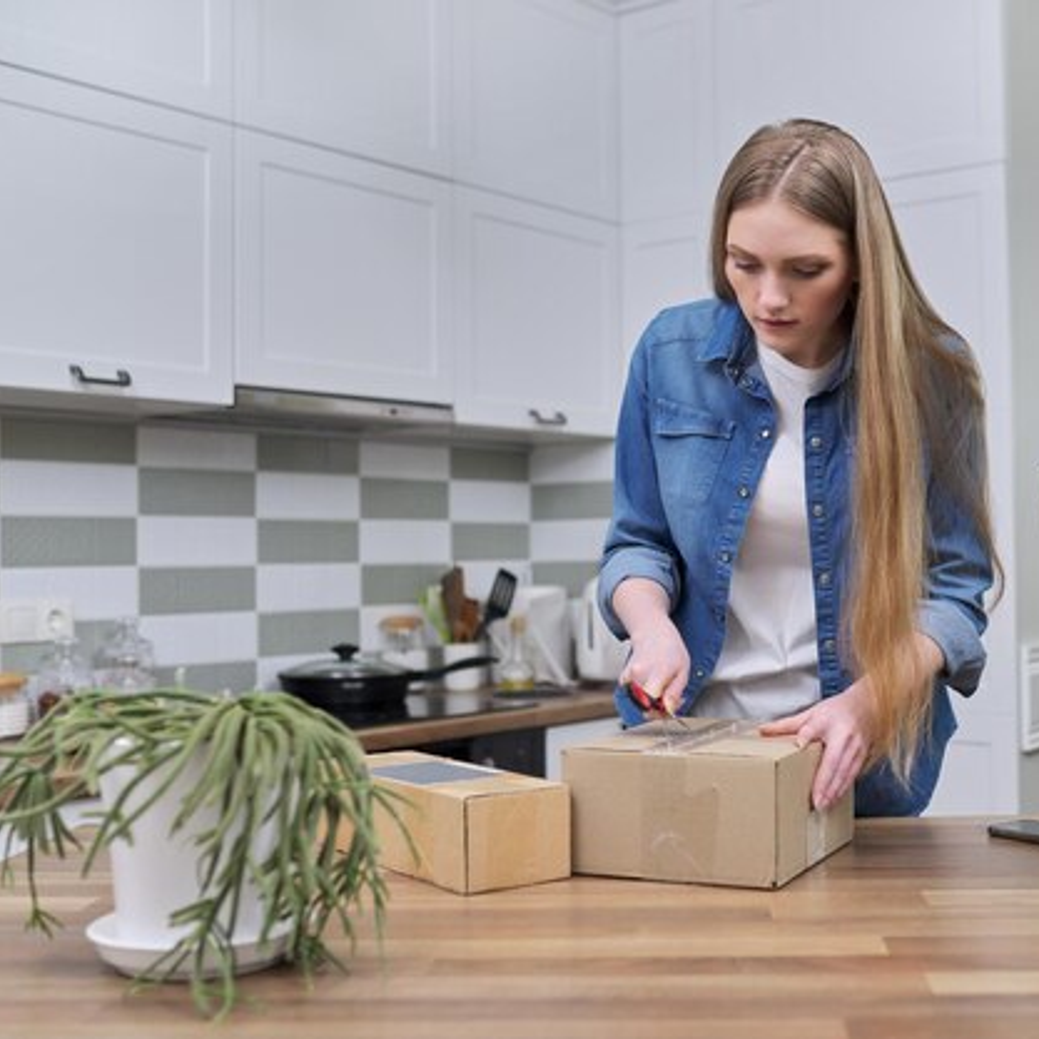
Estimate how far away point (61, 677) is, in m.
2.717
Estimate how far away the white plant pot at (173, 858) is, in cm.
94.2
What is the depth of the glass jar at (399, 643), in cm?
343.2
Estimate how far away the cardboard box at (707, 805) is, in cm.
122.3
